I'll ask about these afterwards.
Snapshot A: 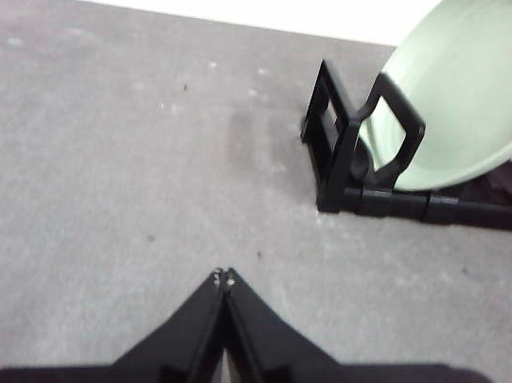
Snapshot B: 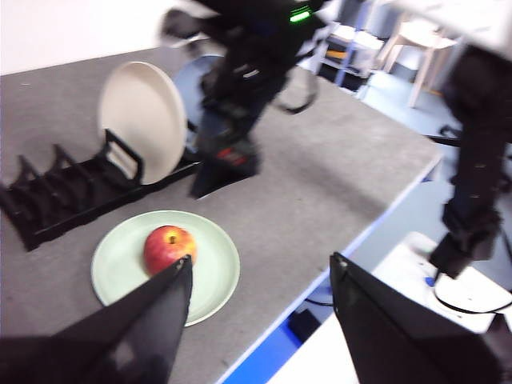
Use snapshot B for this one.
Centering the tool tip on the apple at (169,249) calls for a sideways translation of 0.124 m to the left.
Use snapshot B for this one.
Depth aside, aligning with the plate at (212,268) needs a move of 0.075 m to the left and 0.227 m down.
